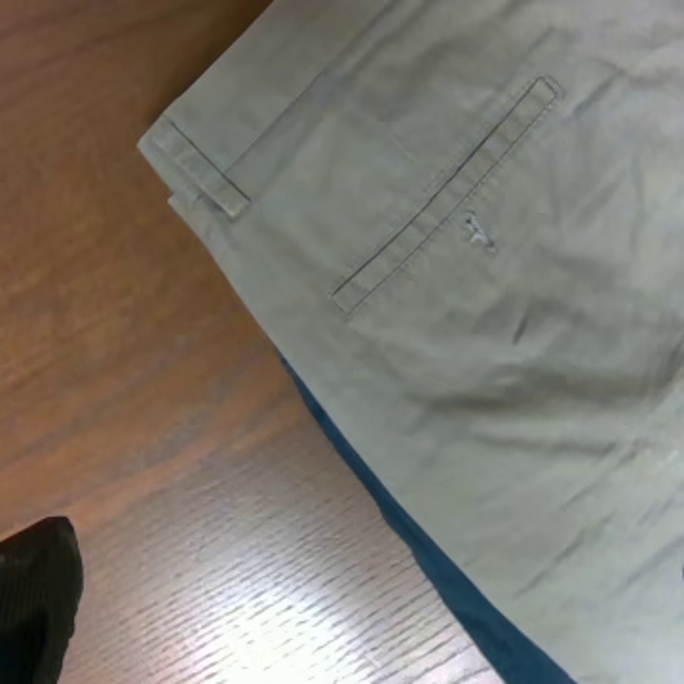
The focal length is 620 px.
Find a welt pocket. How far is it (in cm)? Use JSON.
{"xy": [538, 97], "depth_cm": 27.1}
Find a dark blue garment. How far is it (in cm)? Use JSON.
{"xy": [512, 654], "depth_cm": 30.9}
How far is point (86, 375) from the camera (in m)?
0.286
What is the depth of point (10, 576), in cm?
8.2
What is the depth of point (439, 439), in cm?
27.9
